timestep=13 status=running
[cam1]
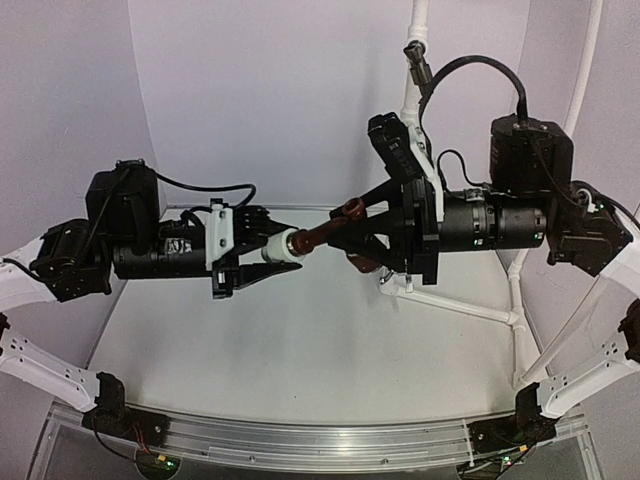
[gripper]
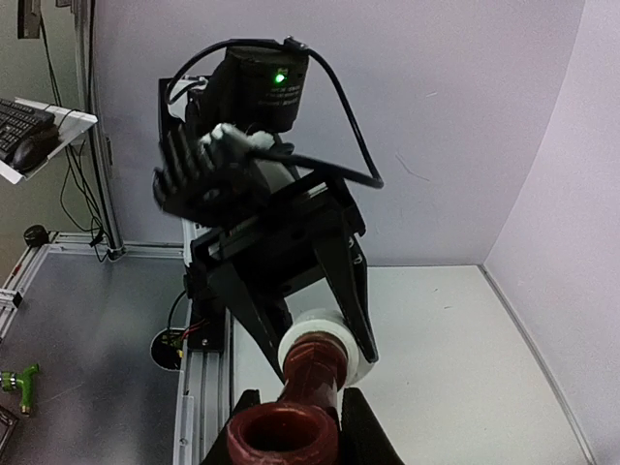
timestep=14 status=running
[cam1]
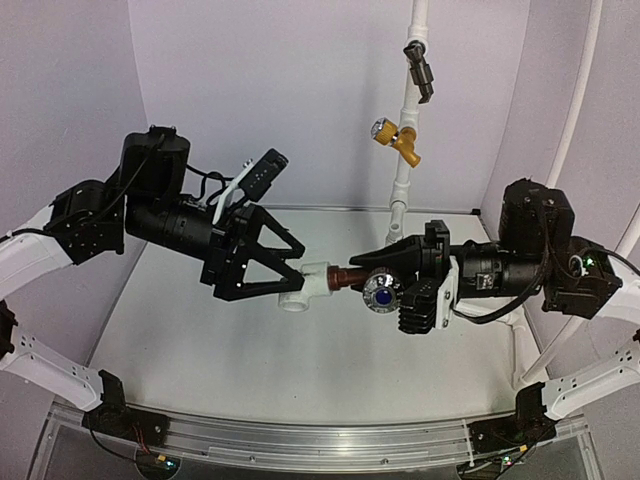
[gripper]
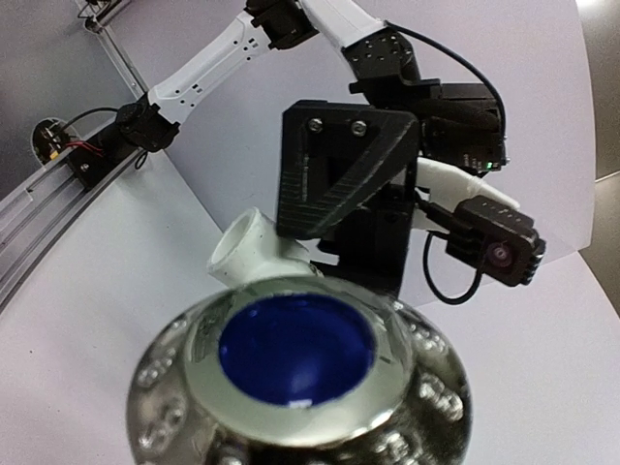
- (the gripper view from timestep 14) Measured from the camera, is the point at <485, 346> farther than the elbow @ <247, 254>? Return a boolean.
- true
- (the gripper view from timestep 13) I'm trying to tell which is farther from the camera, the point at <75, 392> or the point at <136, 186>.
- the point at <136, 186>
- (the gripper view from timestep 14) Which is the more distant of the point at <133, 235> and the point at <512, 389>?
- the point at <512, 389>
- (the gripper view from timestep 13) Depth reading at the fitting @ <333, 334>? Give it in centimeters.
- roughly 14.5 centimetres
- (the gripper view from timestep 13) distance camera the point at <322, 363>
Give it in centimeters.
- roughly 12.4 centimetres
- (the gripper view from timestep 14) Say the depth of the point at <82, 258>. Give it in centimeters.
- roughly 42.4 centimetres
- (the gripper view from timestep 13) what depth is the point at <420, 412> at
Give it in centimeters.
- roughly 53.5 centimetres
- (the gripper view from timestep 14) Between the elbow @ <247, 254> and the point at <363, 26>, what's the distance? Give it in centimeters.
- roughly 28.0 centimetres
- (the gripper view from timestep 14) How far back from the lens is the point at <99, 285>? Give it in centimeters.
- roughly 43.6 centimetres
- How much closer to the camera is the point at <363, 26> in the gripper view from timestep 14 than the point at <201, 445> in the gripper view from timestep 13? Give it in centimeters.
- 14.9 centimetres
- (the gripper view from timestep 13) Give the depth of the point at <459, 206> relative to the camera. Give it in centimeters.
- roughly 82.6 centimetres
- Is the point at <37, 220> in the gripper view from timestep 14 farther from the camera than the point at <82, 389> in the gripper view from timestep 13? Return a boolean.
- false
